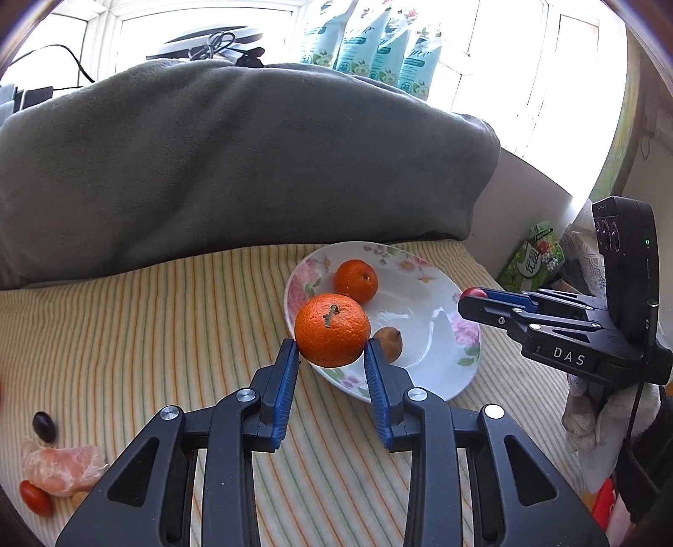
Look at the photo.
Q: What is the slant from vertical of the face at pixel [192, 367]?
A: Approximately 90 deg.
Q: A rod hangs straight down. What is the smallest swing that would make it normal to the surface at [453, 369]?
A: Approximately 33 deg.
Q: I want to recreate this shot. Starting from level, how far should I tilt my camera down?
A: Approximately 41 deg.
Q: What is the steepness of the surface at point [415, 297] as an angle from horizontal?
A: Approximately 33 deg.
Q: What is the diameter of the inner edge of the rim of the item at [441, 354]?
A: Approximately 16.6 cm.
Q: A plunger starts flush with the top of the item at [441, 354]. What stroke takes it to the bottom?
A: Approximately 2.8 cm.
